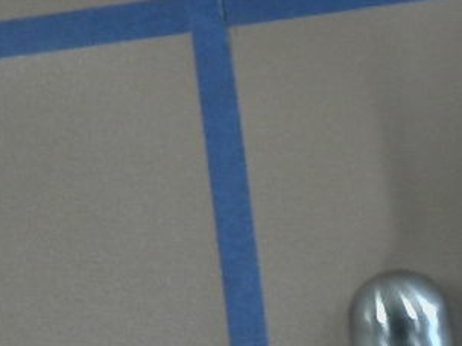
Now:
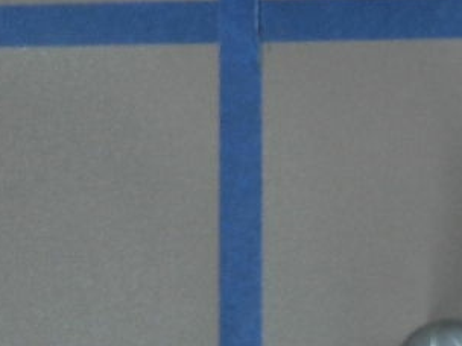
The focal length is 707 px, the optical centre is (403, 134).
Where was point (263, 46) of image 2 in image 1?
[230, 30]
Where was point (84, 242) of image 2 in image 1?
[94, 221]
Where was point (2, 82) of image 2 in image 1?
[5, 89]
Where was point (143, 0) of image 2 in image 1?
[120, 2]
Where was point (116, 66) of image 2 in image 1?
[103, 63]
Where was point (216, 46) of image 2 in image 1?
[189, 35]
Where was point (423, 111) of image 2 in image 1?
[378, 71]
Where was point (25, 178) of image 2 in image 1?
[36, 171]
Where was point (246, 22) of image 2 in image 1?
[213, 10]
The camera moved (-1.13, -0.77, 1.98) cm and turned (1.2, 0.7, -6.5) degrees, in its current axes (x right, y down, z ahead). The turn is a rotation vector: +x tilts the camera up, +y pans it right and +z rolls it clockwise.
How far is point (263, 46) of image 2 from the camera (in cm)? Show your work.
Match in image 1: (230, 30)
Lens distortion: small
With the camera's turn undone = (230, 30) rotated by (-1.2, -0.7, 6.5) degrees = (233, 25)
Shift in x = 233 - 263 = -30 px
Pixels from centre = 233 - 403 = -170 px
Depth = (focal length * move right - pixels from centre * move ahead) / shift = (707 * (-1.13) - (-170) * 1.98) / (-30) = (-798.91 - (-336.6)) / (-30) = -462.31 / (-30) = 15.4 cm
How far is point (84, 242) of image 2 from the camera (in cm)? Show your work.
Match in image 1: (94, 221)
Lens distortion: small
With the camera's turn undone = (94, 221) rotated by (-1.2, -0.7, 6.5) degrees = (74, 200)
Shift in y = 200 - 242 = -42 px
Pixels from centre = 200 - 134 = 66 px
Depth = (focal length * move down - pixels from centre * move ahead) / shift = (707 * (-0.77) - 66 * 1.98) / (-42) = (-544.39 - 130.68) / (-42) = -675.07 / (-42) = 16.1 cm
